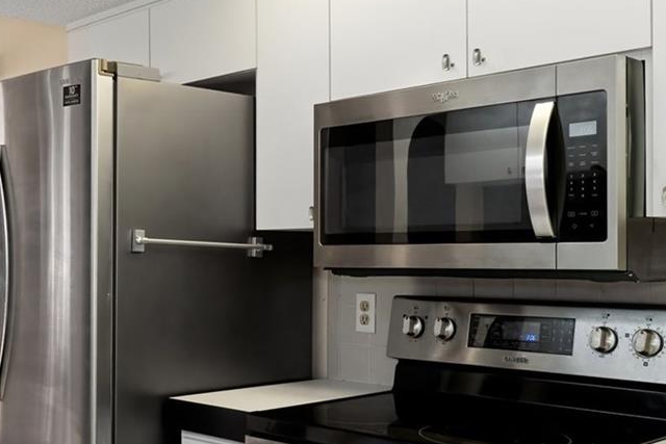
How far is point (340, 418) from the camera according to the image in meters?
2.22

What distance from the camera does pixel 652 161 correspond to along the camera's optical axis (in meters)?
2.02

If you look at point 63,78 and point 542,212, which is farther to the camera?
point 63,78

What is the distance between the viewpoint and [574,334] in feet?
7.67

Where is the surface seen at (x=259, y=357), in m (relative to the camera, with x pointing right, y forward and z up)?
(-0.23, 2.83, -0.42)

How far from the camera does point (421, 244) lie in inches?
90.4

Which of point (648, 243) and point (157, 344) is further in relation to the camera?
point (157, 344)

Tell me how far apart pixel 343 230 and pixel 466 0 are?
63 centimetres

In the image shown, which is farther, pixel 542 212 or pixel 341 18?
pixel 341 18

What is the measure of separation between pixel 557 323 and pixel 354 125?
2.29 feet

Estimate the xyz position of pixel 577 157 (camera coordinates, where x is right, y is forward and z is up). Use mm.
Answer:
(491, 2040, 130)

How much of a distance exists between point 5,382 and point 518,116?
5.26ft

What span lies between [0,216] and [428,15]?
4.39 feet

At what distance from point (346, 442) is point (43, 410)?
959 millimetres

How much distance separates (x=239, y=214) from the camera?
282 centimetres

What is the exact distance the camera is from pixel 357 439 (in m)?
2.04

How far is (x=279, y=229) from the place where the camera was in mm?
2727

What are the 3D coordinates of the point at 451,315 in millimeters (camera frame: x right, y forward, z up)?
(305, 2569, -254)

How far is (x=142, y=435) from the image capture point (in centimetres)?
249

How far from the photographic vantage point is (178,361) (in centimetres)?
261

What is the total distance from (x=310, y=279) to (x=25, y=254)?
3.04ft
